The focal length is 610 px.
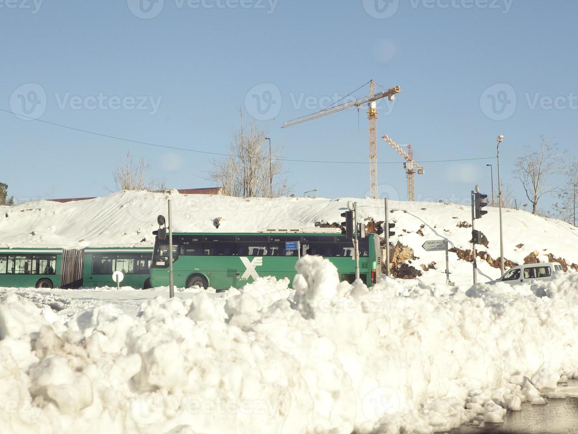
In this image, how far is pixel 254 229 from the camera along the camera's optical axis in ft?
166

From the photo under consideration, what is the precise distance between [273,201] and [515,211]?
21.4 metres

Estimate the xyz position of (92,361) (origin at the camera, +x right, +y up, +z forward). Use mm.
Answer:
(-1523, -1114, 4734)

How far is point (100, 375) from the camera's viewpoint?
4.66 metres

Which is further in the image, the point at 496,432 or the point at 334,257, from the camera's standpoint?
the point at 334,257

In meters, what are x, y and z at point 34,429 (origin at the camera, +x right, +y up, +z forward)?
(-1.75, -1.46, 4.22)

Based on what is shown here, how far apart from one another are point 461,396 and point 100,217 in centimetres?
5217

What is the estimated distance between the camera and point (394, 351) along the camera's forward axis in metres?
7.07

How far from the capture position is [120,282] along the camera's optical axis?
1201 inches

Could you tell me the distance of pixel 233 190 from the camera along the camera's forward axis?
67486mm

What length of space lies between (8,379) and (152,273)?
80.4 feet

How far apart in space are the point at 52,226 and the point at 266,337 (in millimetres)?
54466

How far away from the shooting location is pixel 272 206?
183 ft

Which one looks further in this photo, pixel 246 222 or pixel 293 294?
pixel 246 222

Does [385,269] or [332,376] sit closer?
[332,376]

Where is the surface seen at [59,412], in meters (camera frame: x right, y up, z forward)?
(-1.62, -1.37, 4.30)

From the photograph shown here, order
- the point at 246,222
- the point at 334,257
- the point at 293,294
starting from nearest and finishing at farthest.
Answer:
the point at 293,294
the point at 334,257
the point at 246,222

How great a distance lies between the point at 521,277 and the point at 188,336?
70.9ft

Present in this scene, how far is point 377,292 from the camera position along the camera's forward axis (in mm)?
7730

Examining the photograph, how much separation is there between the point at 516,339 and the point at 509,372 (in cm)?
59

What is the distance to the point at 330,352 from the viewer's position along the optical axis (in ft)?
20.5

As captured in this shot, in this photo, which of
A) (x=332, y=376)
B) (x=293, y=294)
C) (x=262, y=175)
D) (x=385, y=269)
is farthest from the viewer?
(x=262, y=175)

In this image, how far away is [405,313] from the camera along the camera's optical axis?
750 centimetres
